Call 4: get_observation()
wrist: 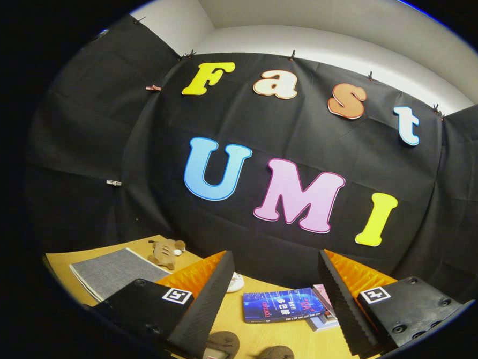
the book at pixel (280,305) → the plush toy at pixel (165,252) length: 52.3cm
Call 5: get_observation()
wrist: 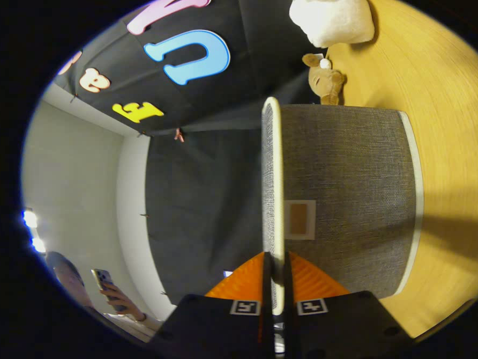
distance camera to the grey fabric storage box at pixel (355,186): 13.0cm
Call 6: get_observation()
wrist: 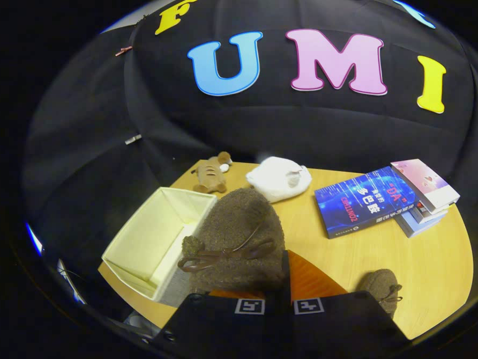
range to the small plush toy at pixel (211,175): 64.3cm
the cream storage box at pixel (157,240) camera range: 42.3cm
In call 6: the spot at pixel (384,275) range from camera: 18.9cm
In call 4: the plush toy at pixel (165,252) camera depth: 66.7cm
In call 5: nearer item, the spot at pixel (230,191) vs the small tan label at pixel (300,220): the small tan label at pixel (300,220)
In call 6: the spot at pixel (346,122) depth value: 52.6cm
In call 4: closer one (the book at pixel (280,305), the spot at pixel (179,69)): the book at pixel (280,305)
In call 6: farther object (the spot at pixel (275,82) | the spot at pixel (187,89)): the spot at pixel (187,89)
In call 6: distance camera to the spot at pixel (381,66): 32.4cm
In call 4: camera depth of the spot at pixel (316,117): 76.1cm
